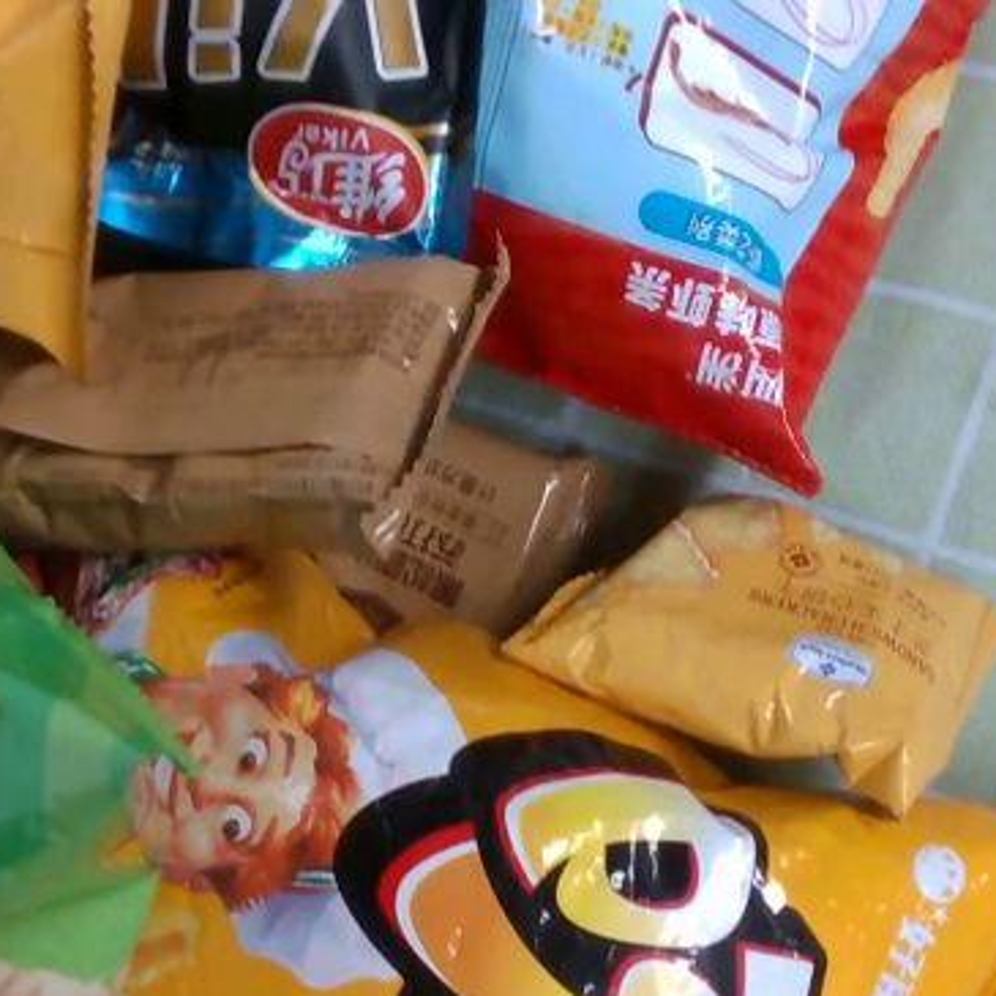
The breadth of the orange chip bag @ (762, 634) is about seven centimetres.
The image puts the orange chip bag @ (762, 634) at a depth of thirty centimetres.
